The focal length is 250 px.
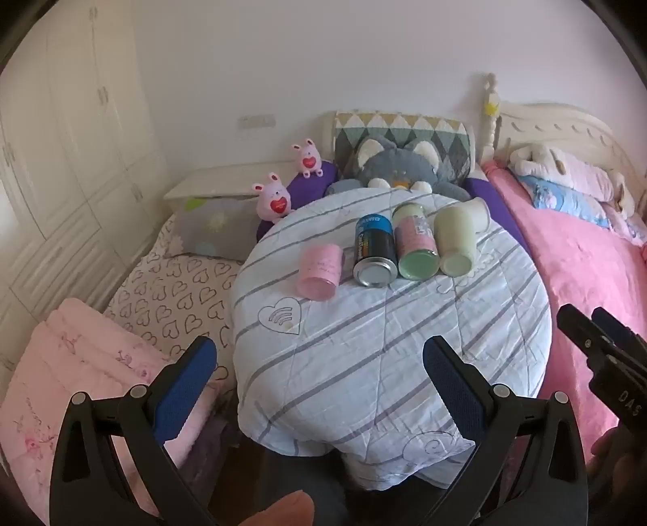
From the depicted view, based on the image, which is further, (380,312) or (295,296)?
(295,296)

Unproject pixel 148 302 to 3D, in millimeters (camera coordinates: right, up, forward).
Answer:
(-806, -166, 981)

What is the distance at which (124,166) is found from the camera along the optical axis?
1.280m

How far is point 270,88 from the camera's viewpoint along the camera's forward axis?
44.60 inches

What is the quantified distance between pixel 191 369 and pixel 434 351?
10.0 cm

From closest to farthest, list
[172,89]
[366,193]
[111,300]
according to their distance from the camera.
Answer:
[366,193] < [111,300] < [172,89]

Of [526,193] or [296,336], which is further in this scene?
[526,193]

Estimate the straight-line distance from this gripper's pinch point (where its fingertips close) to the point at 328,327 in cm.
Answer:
20.1

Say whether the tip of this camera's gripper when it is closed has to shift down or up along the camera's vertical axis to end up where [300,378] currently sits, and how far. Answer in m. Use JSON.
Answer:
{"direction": "down", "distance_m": 0.099}

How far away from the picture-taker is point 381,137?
990 mm

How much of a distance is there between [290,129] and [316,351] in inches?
53.29

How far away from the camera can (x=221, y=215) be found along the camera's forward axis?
112.6cm

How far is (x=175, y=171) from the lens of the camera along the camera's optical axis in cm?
171.0

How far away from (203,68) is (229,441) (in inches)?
77.83

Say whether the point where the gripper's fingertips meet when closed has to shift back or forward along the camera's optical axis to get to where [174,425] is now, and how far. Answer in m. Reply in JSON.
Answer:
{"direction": "back", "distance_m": 0.067}

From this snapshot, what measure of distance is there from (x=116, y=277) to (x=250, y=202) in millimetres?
1235

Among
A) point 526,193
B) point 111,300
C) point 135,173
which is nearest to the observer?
point 526,193

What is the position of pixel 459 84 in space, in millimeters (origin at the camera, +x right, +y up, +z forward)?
(704, 909, 838)

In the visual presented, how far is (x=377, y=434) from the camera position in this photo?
0.222m

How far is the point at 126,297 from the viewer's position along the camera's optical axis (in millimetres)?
1017

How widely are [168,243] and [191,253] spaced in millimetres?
214

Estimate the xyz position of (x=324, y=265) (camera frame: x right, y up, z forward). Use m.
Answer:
(0.009, 0.003, 0.342)

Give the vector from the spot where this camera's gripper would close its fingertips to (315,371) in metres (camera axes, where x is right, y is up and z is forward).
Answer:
(-0.003, -0.091, 0.152)

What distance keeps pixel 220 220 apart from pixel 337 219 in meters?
0.796

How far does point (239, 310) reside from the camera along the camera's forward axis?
36.7 cm

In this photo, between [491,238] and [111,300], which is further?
[111,300]

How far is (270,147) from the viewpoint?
4.617 ft
